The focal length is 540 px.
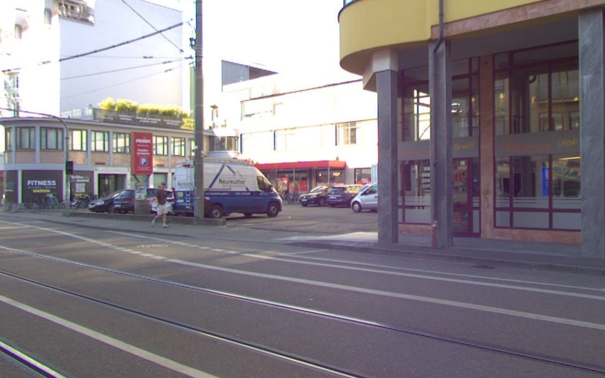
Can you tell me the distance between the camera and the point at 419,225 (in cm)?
1634

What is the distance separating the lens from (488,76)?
14787 millimetres

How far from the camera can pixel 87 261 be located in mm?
14236

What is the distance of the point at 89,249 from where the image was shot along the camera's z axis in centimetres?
1871

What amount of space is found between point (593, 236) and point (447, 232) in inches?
128

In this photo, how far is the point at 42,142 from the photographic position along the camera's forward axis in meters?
40.6

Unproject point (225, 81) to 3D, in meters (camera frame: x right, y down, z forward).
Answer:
(-7.40, -10.29, 52.92)

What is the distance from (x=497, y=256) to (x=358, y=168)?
2801 cm

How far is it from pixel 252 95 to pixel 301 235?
30.6 meters

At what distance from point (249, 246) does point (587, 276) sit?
11.0 meters

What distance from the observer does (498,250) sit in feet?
47.5

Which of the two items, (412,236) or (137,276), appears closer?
(137,276)

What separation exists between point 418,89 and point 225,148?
35.6 m

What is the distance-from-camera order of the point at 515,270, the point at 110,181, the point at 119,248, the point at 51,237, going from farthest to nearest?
the point at 110,181, the point at 51,237, the point at 119,248, the point at 515,270

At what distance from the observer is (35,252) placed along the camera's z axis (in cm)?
1732

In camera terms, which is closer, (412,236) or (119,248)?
(412,236)

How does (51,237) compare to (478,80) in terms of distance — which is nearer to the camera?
(478,80)

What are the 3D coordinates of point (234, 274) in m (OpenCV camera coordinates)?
(-1.41, 1.75, 11.44)

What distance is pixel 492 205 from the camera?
1470 cm

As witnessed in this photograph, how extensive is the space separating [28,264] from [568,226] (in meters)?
13.6

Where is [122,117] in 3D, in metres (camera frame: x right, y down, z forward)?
(-14.71, -5.71, 44.98)

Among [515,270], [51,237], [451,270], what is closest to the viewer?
[515,270]

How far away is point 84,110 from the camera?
158ft
